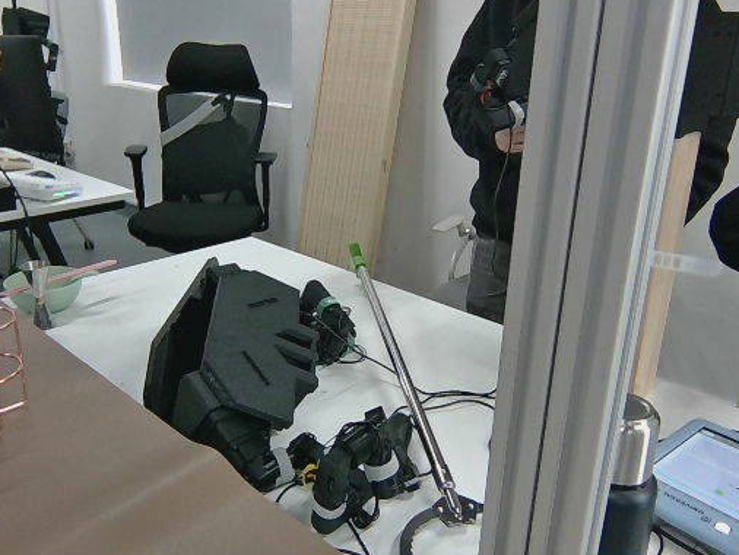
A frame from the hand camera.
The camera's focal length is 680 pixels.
Estimate, in the real 3D scene, the distance from the spot at [463, 469] to the spot at [568, 454]. Tell me briefly.
Best guess: 51.7 centimetres.
In terms of distance from the camera, by what margin does the spot at [190, 200] exceed the spot at [463, 469]? Tell me briefly.
The spot at [190, 200] sits 236.8 centimetres further back.
The spot at [247, 323] is how far from the camera? Tell me briefly.
Maybe 86.1 centimetres.
How far into the scene is the spot at [319, 285], counting from the camera? Tell me briefly.
About 111.0 centimetres.
200 centimetres: is the spot at [346, 171] farther than that from the camera? Write 1 for yes and 0 for no.
1
